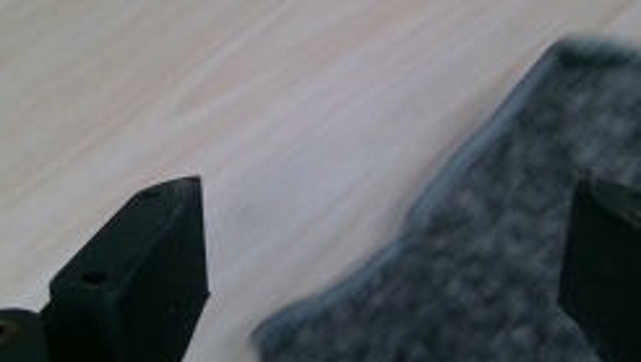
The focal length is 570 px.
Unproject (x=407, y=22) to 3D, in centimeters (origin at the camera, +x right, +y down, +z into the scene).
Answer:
(2.9, -5.3, 18.8)

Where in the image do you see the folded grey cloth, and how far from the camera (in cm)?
(569, 345), 13.8 cm

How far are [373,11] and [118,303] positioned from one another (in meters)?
0.149

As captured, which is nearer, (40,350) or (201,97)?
(40,350)

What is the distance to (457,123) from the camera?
0.172 metres

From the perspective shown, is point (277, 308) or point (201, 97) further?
point (201, 97)

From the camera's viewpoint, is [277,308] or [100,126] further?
[100,126]

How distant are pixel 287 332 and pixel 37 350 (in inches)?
3.53

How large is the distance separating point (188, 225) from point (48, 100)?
0.118m

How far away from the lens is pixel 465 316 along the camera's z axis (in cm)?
14.7

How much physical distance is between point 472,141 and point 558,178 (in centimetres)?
2.6

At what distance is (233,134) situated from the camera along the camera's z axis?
0.175 metres

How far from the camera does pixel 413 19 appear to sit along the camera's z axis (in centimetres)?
18.9

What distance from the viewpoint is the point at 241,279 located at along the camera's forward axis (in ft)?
0.514

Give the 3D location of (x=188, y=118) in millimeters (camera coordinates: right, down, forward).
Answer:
(-41, -20, 179)

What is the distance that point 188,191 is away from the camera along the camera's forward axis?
94 millimetres

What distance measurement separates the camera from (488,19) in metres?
0.187

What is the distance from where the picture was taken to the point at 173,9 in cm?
19.7
